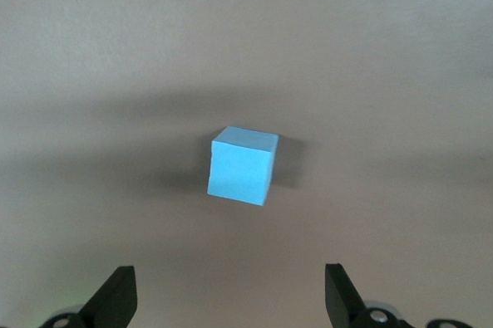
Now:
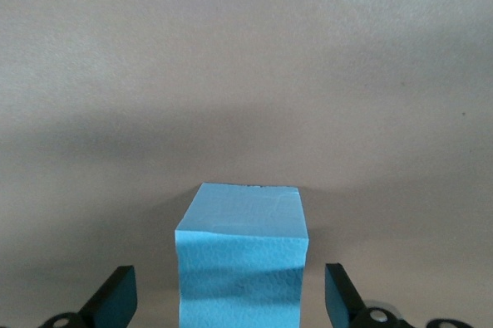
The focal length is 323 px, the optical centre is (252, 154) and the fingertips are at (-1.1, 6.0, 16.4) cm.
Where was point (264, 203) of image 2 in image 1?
[257, 138]
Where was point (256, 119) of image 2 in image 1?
[260, 96]
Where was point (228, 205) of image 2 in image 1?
[239, 136]
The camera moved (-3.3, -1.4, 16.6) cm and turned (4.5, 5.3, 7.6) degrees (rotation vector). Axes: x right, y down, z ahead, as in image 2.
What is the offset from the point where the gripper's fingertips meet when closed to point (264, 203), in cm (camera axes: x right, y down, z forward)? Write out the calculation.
In image 1: (257, 138)
Lens distortion: small
Corrected for the turn = (257, 138) rotated by (-4.5, -5.3, -7.6) degrees = (227, 165)
Shift in y = 165 - 203 = -38 px
Pixels from centre = 165 - 154 = 11 px
Depth = (focal length * move down - pixels from centre * move ahead) / shift = (323 * (-1.4) - 11 * 16.6) / (-38) = (-452.2 - 182.6) / (-38) = -634.8 / (-38) = 16.7 cm
Right of the camera = (x - centre x) * depth / focal length = (264 - 252) * 16.7 / 323 = 0.6 cm
Down from the camera = (y - centre y) * depth / focal length = (203 - 154) * 16.7 / 323 = 2.5 cm
Offset = (right, down, depth) - fingertips = (0.6, 2.5, 16.7) - (-1.1, 6.0, 16.4) = (1.7, -3.5, 0.3) cm
Would closing now pinch that exact spot? no
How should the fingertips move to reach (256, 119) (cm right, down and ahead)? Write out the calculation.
In image 1: (260, 96)
Lens distortion: small
Corrected for the turn = (260, 96) rotated by (-4.5, -5.3, -7.6) degrees = (224, 123)
Shift in x = 224 - 256 = -32 px
Pixels from centre = 224 - 252 = -28 px
Depth = (focal length * move right - pixels from centre * move ahead) / shift = (323 * (-3.3) - (-28) * 16.6) / (-32) = (-1065.9 - (-464.8)) / (-32) = -601.1 / (-32) = 18.8 cm
Right of the camera = (x - centre x) * depth / focal length = (256 - 252) * 18.8 / 323 = 0.2 cm
Down from the camera = (y - centre y) * depth / focal length = (119 - 154) * 18.8 / 323 = -2.0 cm
Offset = (right, down, depth) - fingertips = (0.2, -2.0, 18.8) - (-1.1, 6.0, 16.4) = (1.3, -8.0, 2.4) cm
Would closing now pinch that exact spot? no
